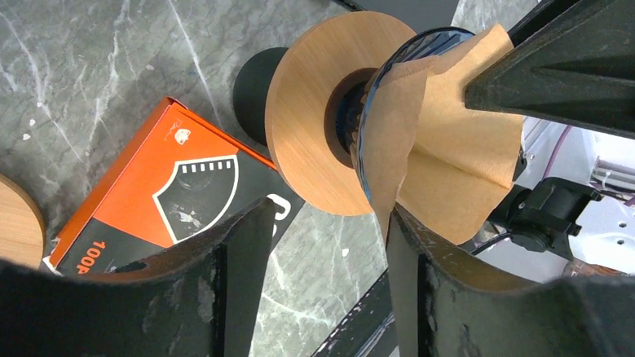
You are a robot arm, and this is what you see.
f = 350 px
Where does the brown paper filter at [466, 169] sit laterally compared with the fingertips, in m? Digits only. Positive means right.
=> +0.062
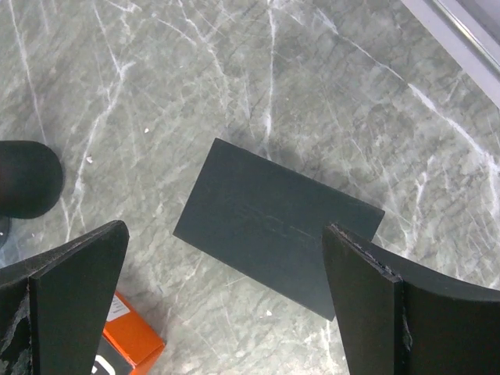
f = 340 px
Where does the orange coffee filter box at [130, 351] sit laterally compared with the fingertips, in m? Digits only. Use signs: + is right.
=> -0.088
